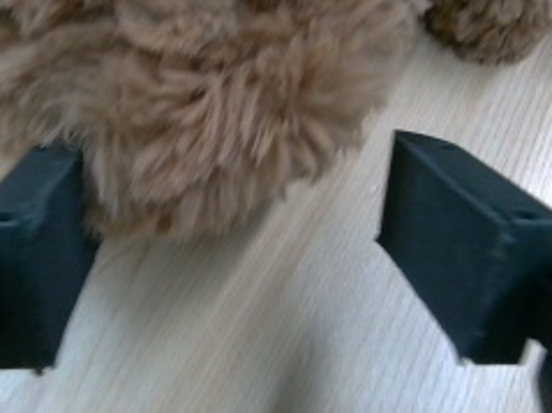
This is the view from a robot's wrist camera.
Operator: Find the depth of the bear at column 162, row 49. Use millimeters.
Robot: Approx. 89 mm.
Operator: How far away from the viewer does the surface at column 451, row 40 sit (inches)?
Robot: Approx. 7.4 in.
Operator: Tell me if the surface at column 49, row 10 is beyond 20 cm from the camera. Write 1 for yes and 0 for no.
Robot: 0
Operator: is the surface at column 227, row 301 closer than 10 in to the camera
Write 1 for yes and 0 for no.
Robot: 1
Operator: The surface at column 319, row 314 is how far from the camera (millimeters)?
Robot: Approx. 143 mm.
